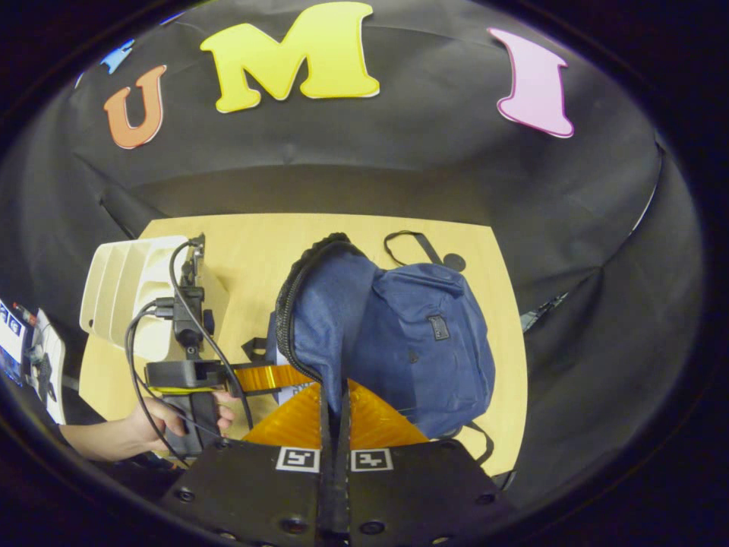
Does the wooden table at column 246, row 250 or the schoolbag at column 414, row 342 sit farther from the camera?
the wooden table
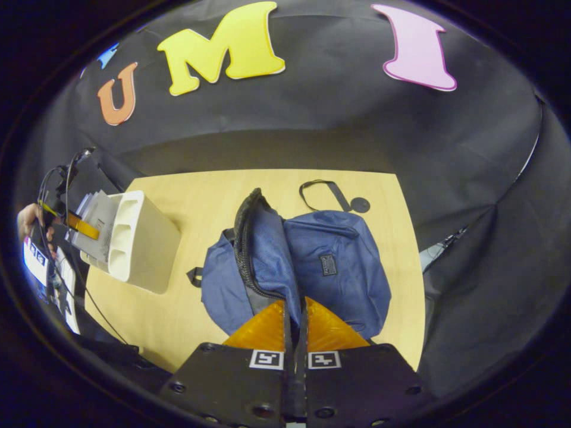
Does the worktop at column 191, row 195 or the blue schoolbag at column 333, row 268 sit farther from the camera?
the worktop
